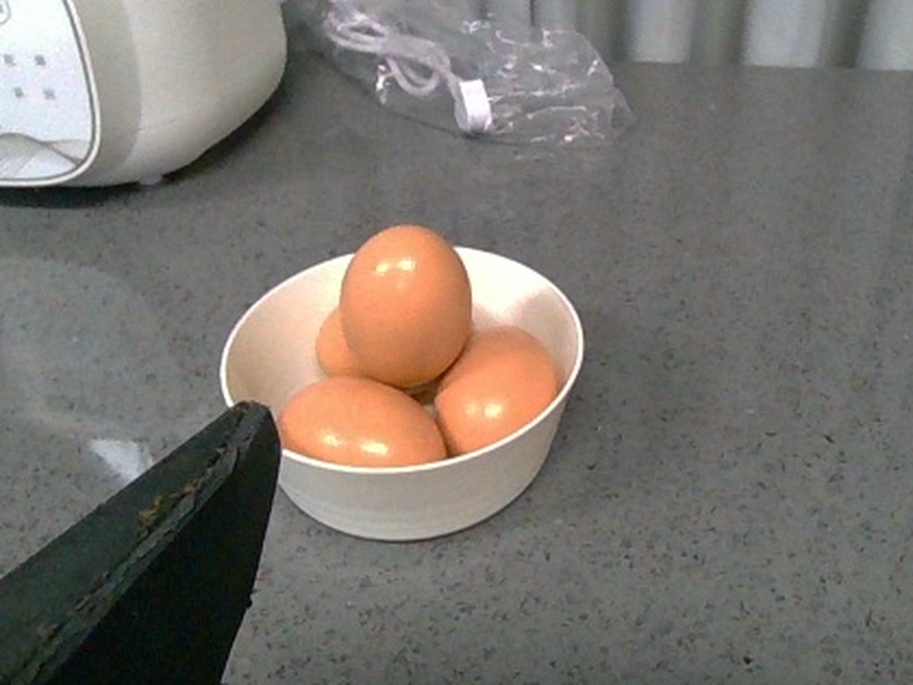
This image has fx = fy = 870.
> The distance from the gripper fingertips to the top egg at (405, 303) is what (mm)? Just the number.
176
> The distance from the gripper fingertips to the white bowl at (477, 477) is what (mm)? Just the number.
163
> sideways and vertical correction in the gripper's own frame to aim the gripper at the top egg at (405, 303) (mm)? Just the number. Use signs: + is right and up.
(-51, -83)
